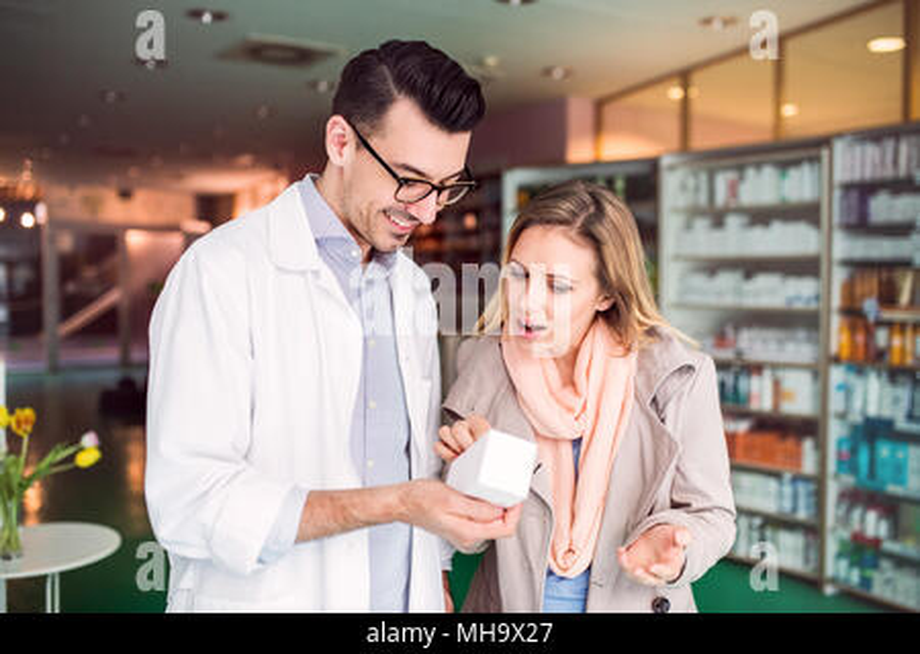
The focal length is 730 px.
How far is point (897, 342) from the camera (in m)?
3.387
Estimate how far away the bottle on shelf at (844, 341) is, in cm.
358.6
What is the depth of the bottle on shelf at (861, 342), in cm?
353.3
